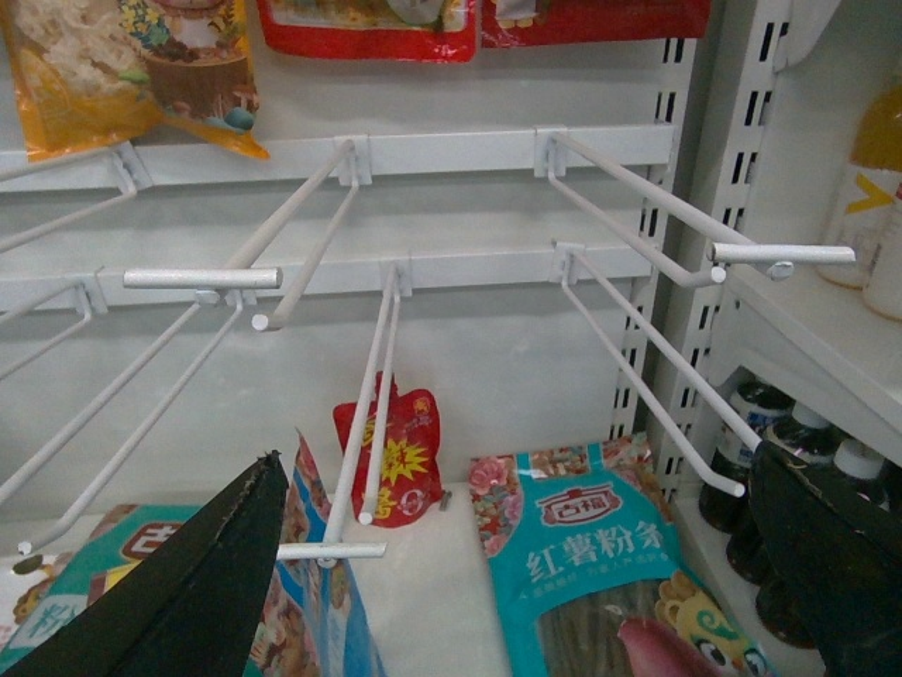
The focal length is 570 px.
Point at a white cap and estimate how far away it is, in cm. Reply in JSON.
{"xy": [856, 459], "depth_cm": 42.8}
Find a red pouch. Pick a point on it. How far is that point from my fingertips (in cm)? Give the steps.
Where the fingertips would meet: pixel (513, 480), depth ≈ 10.0 cm
Red pouch: pixel (512, 21), depth ≈ 38.6 cm
Forward = object depth − fingertip depth = 38.6 − 10.0 = 28.6 cm
Right of the fingertips ≈ 2.4 cm
Down from the fingertips ≈ -25.0 cm
Distance = √(forward² + right² + down²) = √(28.6² + 2.4² + (-25.0)²) = 38.1 cm
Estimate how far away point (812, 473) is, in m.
0.09
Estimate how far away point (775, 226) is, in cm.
52.2
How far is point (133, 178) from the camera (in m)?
0.42
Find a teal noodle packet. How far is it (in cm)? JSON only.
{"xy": [599, 595], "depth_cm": 45.6}
